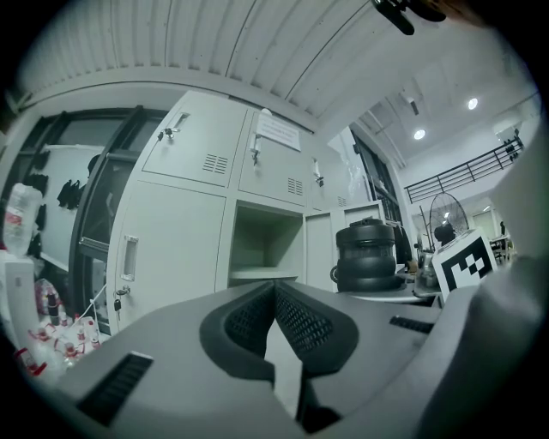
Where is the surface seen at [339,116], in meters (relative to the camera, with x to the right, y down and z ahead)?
(0.790, -1.247, 1.246)

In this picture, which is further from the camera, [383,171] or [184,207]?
[383,171]

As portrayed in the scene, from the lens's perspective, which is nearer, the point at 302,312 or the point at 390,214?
the point at 302,312

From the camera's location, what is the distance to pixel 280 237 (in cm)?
64.9

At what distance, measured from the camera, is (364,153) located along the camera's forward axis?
142.18 inches

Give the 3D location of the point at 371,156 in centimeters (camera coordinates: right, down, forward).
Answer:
(382.7, -243.0, 412.2)

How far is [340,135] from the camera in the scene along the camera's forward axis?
2.047m

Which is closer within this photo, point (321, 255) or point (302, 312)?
point (302, 312)

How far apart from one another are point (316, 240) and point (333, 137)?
1.778 metres

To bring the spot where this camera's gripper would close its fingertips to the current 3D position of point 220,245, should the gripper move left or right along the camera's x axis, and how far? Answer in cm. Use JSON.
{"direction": "left", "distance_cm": 15.0}

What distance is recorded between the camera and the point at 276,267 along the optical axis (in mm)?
639

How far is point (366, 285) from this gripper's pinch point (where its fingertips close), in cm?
10.8

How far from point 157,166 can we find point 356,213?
0.618 metres

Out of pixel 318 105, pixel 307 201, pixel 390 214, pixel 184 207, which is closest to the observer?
pixel 184 207

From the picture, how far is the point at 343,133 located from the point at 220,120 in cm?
274.3

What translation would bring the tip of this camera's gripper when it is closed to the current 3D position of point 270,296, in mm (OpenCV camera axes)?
(-11, 11, -13)

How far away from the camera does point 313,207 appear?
517 mm

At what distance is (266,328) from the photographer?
0.289ft

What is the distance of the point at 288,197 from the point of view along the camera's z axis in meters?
0.470

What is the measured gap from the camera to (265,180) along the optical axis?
44.1 cm

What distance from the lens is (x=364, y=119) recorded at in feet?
10.498

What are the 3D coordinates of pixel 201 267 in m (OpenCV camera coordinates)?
(-0.184, 0.126, 0.290)

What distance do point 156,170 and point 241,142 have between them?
11.78 inches

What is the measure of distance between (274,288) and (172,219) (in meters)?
0.323

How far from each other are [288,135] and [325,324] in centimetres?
69.0

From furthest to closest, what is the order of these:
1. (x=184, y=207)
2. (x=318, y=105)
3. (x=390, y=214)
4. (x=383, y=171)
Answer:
(x=383, y=171)
(x=390, y=214)
(x=318, y=105)
(x=184, y=207)

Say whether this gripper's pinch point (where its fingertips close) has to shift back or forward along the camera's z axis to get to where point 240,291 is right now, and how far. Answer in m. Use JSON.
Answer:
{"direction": "back", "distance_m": 0.022}
